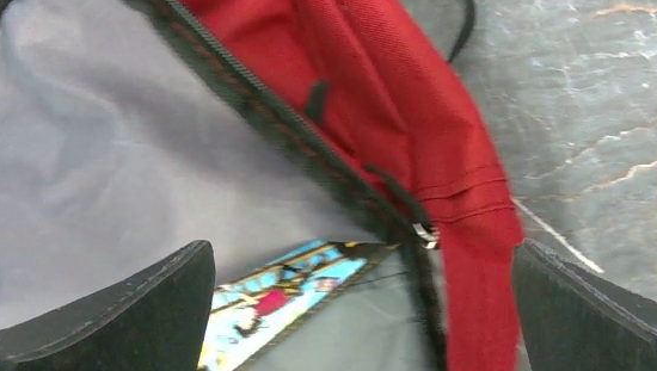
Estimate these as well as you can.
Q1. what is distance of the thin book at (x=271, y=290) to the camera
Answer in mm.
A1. about 266mm

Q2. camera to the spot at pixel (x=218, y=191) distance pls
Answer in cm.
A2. about 25.1cm

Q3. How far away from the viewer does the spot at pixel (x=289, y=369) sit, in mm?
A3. about 278mm

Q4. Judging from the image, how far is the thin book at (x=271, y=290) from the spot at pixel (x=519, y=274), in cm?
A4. about 15.3cm

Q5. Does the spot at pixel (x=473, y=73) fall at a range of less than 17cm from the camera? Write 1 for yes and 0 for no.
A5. 0

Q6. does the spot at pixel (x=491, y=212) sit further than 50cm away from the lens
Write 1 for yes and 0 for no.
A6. 0

